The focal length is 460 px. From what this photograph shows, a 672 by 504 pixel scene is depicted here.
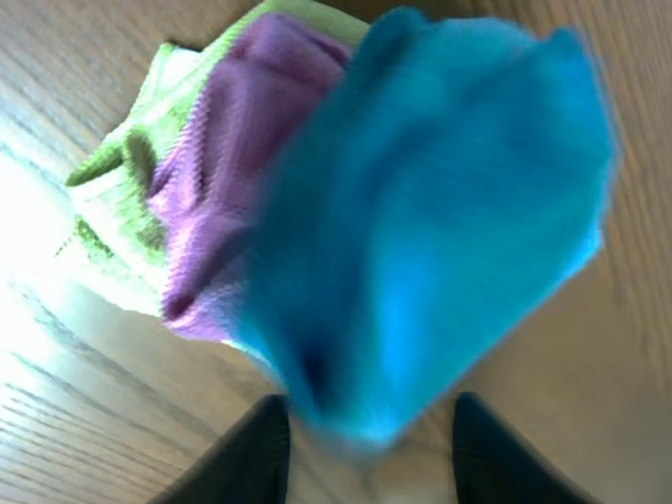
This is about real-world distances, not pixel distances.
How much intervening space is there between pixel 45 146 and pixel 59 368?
102 mm

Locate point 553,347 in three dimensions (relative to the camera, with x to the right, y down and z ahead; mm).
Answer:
(174, 77, 352)

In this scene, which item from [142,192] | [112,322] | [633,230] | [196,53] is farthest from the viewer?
[633,230]

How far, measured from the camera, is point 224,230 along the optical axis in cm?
14.2

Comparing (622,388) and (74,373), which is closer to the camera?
(74,373)

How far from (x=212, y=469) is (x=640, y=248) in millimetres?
395

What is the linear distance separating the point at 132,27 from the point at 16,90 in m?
0.05

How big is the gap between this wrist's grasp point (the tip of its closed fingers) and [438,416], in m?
0.26

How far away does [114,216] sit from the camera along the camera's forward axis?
0.536ft

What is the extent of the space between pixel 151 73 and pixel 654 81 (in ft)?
1.05

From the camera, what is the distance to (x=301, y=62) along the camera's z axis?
144 millimetres

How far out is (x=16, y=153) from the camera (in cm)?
18.1

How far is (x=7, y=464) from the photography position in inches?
8.73

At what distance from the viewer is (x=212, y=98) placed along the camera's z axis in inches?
5.44

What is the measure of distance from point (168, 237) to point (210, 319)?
4.3 centimetres

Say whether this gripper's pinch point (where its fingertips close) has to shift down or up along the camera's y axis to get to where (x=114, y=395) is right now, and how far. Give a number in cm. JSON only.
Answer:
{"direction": "down", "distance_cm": 3.7}

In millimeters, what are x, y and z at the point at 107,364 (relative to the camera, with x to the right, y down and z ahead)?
(-110, 54, 224)

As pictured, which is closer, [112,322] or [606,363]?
[112,322]

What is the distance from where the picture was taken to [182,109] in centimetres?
16.9

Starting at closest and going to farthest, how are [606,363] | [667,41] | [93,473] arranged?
[93,473] < [667,41] < [606,363]

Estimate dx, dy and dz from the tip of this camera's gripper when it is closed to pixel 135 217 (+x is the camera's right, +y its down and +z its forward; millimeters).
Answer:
(-75, -46, 69)

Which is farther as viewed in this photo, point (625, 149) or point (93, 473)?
point (625, 149)

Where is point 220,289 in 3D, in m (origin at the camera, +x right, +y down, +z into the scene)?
(-0.035, 0.011, 0.140)

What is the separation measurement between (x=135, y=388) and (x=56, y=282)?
2.61 inches

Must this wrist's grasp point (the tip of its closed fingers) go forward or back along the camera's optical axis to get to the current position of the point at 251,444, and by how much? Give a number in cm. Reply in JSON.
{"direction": "back", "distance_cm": 2.4}

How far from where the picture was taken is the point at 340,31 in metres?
0.19

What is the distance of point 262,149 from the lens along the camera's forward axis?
0.456ft
